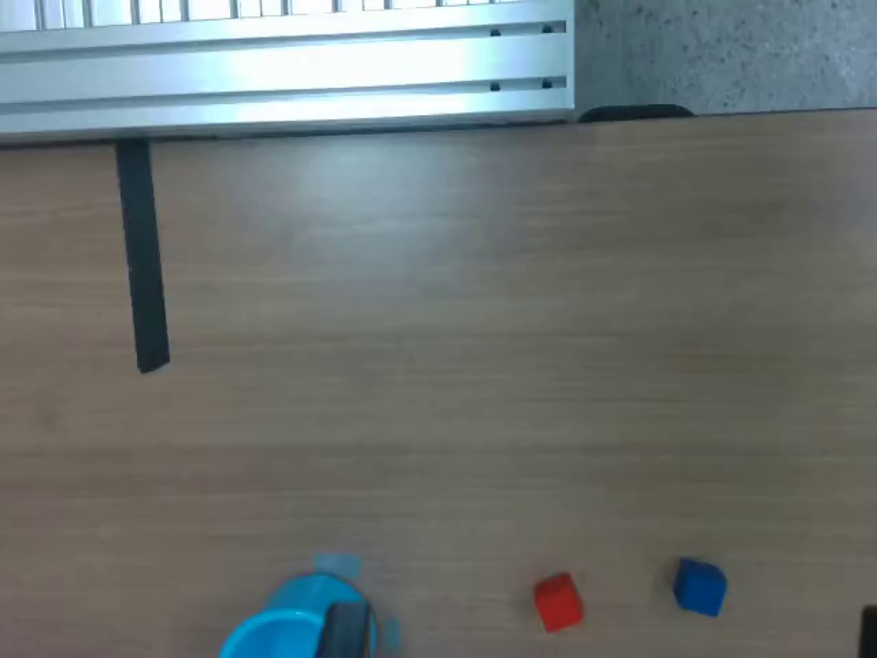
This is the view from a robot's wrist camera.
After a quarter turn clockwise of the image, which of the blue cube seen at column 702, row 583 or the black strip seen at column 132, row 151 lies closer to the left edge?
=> the blue cube
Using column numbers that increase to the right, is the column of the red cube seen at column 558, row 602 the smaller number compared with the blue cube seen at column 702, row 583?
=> yes
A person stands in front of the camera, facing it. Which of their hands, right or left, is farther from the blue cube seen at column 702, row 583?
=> right
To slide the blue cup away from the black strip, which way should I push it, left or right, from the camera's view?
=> right
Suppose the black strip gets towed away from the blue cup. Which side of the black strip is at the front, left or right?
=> left
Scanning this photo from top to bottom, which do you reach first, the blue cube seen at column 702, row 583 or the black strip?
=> the black strip
